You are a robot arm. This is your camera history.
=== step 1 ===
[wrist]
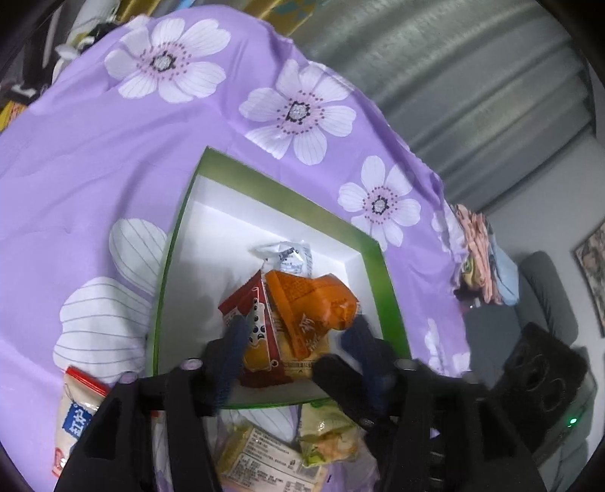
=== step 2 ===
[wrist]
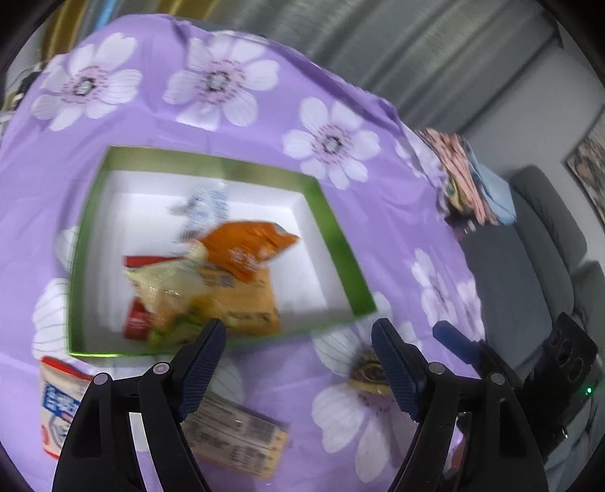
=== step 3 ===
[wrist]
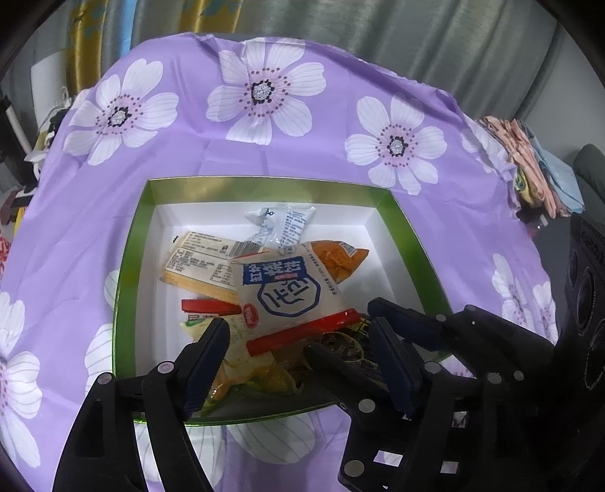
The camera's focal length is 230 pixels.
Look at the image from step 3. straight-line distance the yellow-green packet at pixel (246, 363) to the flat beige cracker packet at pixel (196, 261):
4.4 inches.
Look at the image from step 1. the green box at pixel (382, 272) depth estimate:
12.4 inches.
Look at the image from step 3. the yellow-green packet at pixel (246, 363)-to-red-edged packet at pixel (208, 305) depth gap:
2.0 inches.
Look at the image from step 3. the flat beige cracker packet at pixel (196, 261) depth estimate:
7.7 inches.
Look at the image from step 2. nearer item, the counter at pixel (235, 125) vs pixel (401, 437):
Pixel (401, 437).
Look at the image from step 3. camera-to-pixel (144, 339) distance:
5.8 inches.
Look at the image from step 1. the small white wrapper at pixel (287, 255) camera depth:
9.1 inches.
